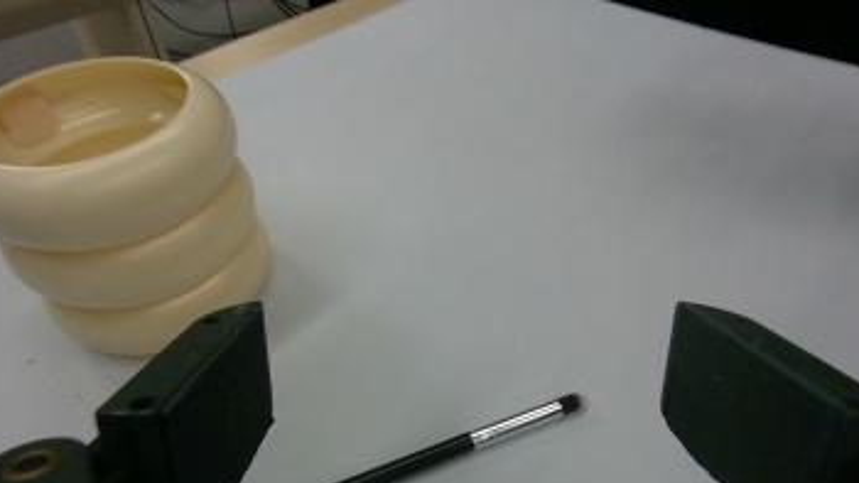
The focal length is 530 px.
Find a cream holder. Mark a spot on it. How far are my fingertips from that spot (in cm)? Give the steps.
Where the fingertips would meet: pixel (470, 329), depth ≈ 11.4 cm
Cream holder: pixel (94, 172), depth ≈ 17.2 cm
Forward = object depth − fingertip depth = 17.2 − 11.4 = 5.8 cm
Right of the fingertips ≈ -11.7 cm
Down from the fingertips ≈ -4.7 cm
Total distance = √(forward² + right² + down²) = √(5.8² + (-11.7)² + (-4.7)²) = 13.9 cm
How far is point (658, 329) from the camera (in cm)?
25.2
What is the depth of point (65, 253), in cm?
18.9
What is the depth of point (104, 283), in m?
0.198
